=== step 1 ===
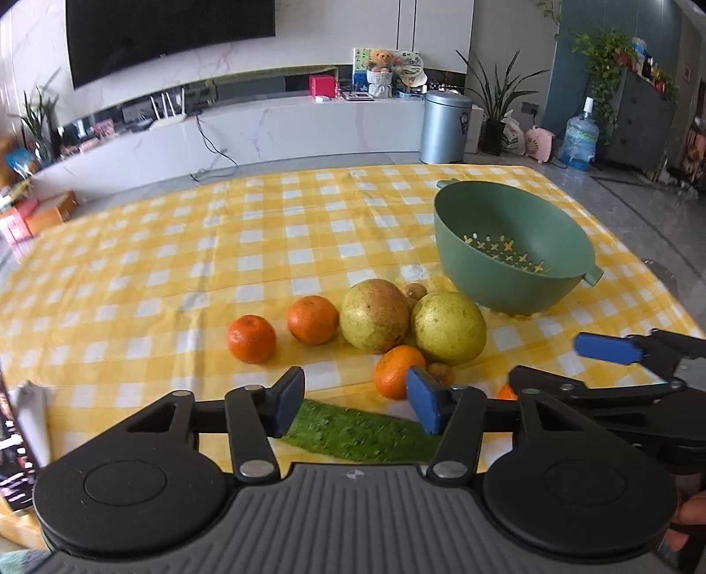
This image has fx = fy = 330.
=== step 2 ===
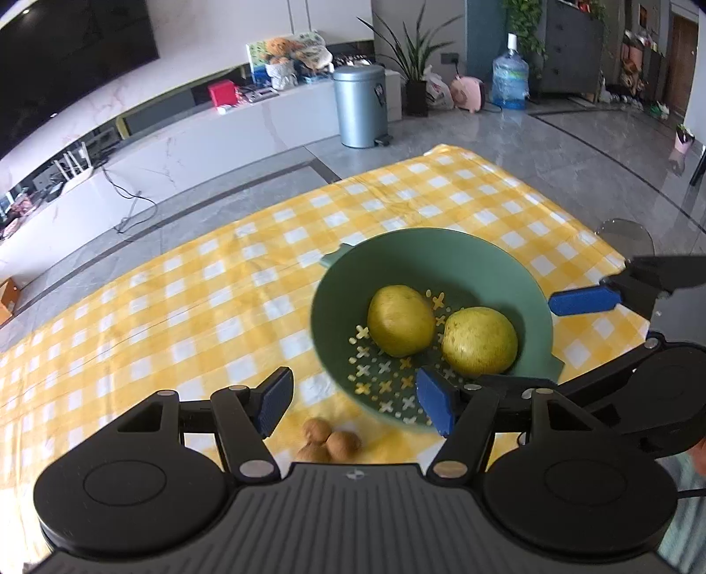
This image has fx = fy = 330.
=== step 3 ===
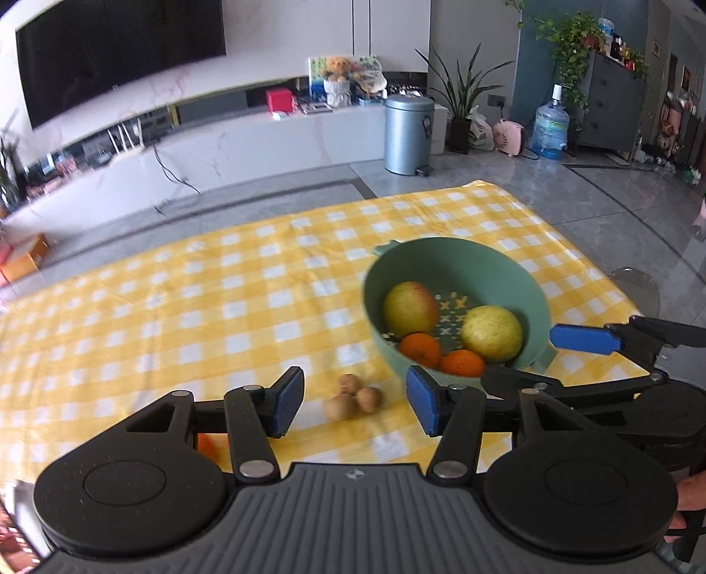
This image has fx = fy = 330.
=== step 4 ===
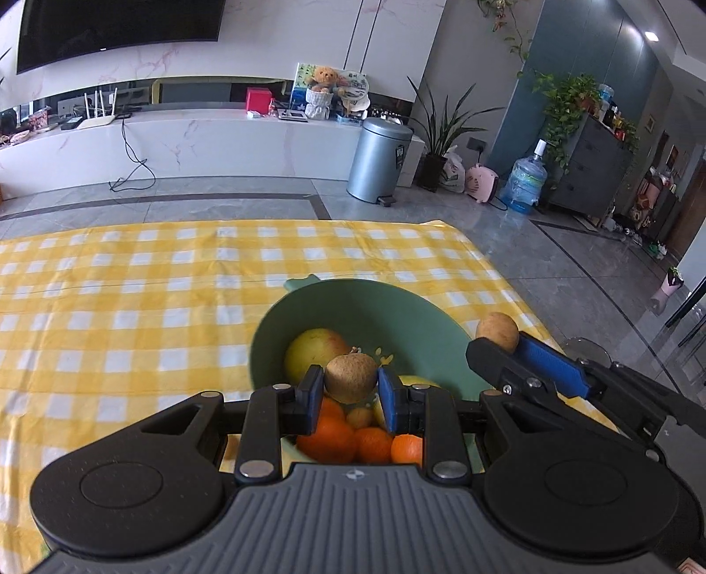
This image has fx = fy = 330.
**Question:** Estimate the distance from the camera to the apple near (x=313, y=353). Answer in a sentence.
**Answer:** The apple near (x=313, y=353) sits about 26.9 centimeters away.

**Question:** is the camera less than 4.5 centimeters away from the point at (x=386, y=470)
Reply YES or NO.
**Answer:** NO

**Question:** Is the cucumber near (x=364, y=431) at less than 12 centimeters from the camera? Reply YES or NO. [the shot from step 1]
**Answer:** NO

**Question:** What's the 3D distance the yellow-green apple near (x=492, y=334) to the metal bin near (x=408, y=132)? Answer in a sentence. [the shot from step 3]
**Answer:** They're about 142.5 centimeters apart.

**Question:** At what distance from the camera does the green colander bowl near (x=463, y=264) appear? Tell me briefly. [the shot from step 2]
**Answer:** 32.1 centimeters from the camera.

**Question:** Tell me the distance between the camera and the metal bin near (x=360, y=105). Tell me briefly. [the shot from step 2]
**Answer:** 134.7 centimeters, roughly.

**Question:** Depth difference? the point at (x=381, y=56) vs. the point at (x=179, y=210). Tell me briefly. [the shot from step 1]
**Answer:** 101.9 centimeters farther.

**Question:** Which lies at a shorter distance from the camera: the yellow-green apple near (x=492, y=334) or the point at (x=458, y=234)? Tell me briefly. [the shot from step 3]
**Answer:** Looks like the yellow-green apple near (x=492, y=334).

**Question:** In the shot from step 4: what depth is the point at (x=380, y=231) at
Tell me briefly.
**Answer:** 56.4 centimeters or so.

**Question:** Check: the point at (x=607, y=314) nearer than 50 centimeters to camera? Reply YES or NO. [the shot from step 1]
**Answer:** YES

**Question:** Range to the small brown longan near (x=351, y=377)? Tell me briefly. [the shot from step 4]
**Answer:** About 14.2 centimeters from the camera.

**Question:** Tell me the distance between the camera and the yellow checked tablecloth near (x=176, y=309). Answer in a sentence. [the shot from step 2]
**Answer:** It's about 38.4 centimeters away.

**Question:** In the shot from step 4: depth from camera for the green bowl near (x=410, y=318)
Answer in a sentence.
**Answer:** It's 32.8 centimeters away.

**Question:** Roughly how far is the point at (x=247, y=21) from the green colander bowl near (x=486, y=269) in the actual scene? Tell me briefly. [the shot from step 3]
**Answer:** Approximately 175.9 centimeters.

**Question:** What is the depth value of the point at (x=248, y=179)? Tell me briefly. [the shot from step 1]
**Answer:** Depth: 56.0 centimeters.

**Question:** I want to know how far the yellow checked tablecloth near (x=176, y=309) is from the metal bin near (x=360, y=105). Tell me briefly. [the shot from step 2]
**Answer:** About 134.0 centimeters.

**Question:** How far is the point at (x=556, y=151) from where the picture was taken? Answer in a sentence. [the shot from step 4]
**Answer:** The depth is 205.0 centimeters.

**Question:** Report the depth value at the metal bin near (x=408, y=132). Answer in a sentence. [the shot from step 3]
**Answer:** That's 145.9 centimeters.

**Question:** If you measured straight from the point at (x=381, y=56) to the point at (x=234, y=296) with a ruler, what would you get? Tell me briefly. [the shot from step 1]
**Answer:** ~180.2 centimeters

